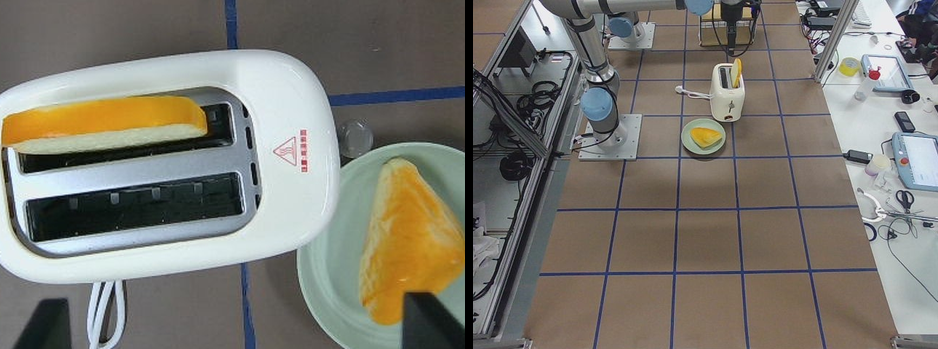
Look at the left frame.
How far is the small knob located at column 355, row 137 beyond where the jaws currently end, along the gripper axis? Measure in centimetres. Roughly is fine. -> 19 centimetres
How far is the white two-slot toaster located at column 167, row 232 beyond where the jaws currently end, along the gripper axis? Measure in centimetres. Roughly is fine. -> 16 centimetres
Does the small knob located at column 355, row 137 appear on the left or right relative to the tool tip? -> right
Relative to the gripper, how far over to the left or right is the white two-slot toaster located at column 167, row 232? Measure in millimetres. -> 28 millimetres to the left
